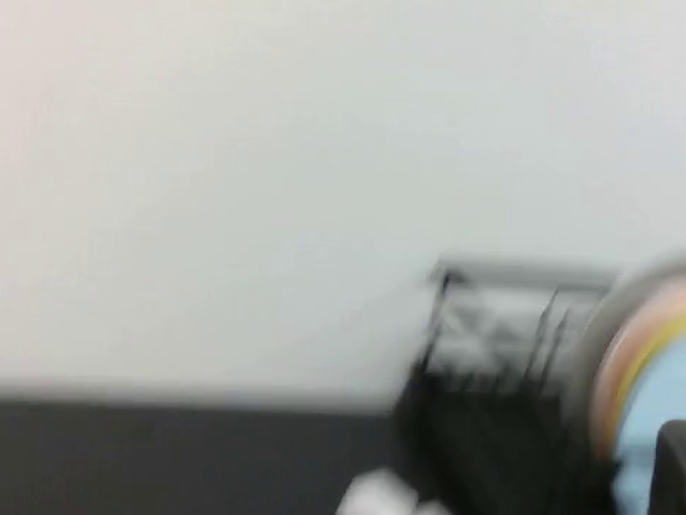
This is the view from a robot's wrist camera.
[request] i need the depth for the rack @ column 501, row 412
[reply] Around 70.6 centimeters.
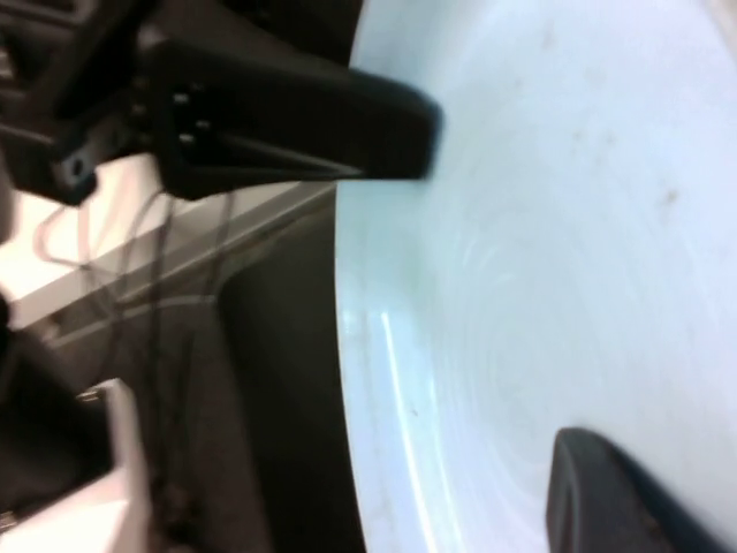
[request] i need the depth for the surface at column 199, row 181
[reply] Around 18.4 centimeters.
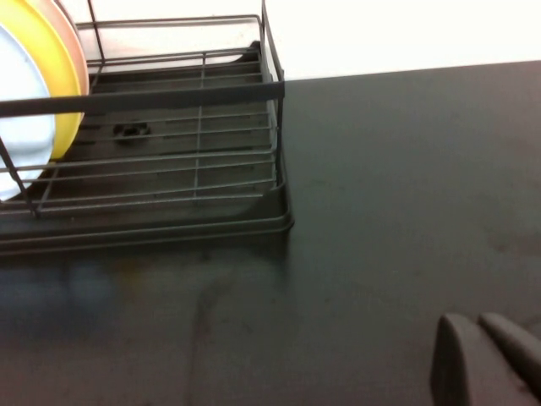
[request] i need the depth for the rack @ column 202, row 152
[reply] Around 52.4 centimeters.
